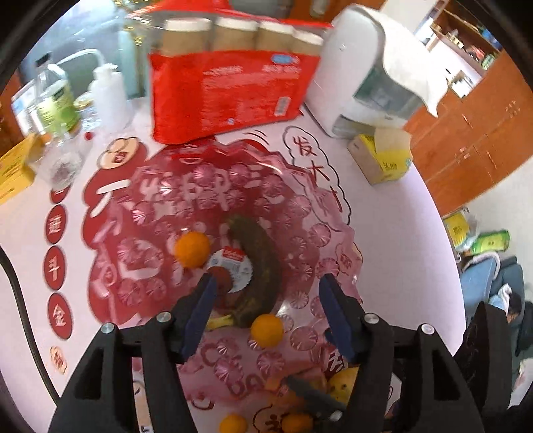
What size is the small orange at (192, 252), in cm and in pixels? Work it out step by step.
Actual size ≈ 3.9 cm
Opposite edges: (192, 231), (192, 268)
Apparent size = 268 - 231 = 37 px
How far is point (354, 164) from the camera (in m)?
0.386
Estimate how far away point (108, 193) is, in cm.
22.9
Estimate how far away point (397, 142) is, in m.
0.350
